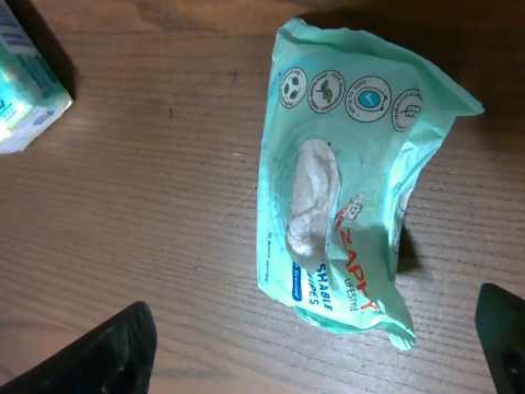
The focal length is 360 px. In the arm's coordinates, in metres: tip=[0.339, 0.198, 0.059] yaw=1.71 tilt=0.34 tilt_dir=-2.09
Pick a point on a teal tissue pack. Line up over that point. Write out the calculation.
Teal tissue pack: at (15, 99)
Where the gripper would land: (327, 281)
Offset right in the image ≈ -0.146 m
Offset up in the image ≈ 0.063 m
Image right, in the arm's axes = (cos(yaw), sin(yaw)) = (cos(1.71), sin(1.71)) = (-0.139, 0.990)
Image up, in the arm's axes = (-sin(yaw), cos(yaw)) = (-0.990, -0.139)
Move = offset right × image right + offset up × image up = -0.146 × (-0.139, 0.990) + 0.063 × (-0.990, -0.139) = (-0.042, -0.153) m
New position = tip + move = (0.339, 0.198) + (-0.042, -0.153) = (0.297, 0.045) m
Length of the move = √((-0.042)² + (-0.153)²) = 0.159 m
Lined up before moving (within 0.02 m)? 0.159 ≥ 0.02, so no
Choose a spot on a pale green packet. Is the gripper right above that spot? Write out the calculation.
Pale green packet: at (360, 96)
Where the gripper would land: (327, 281)
Offset right in the image ≈ 0.008 m
Offset up in the image ≈ 0.060 m
Image right, in the arm's axes = (cos(yaw), sin(yaw)) = (cos(1.71), sin(1.71)) = (-0.139, 0.990)
Image up, in the arm's axes = (-sin(yaw), cos(yaw)) = (-0.990, -0.139)
Move = offset right × image right + offset up × image up = 0.008 × (-0.139, 0.990) + 0.060 × (-0.990, -0.139) = (-0.061, 0.000) m
New position = tip + move = (0.339, 0.198) + (-0.061, 0.000) = (0.278, 0.198) m
Length of the move = √((-0.061)² + 0.000²) = 0.061 m
Lined up (within 0.02 m)? 0.061 ≥ 0.02, so no
